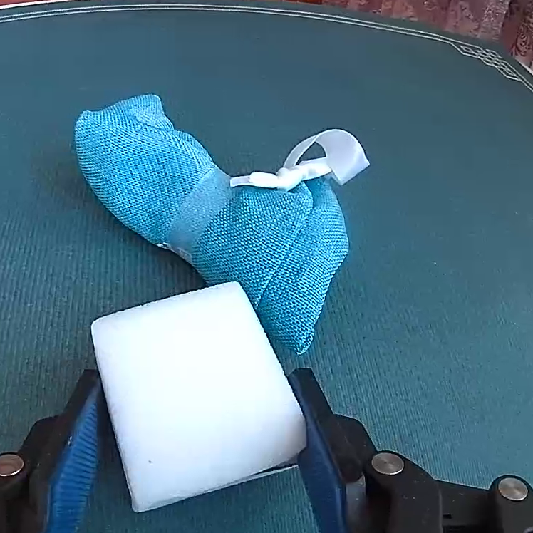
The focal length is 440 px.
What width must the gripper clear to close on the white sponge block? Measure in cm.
4.3 cm
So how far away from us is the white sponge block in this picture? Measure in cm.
9.9 cm
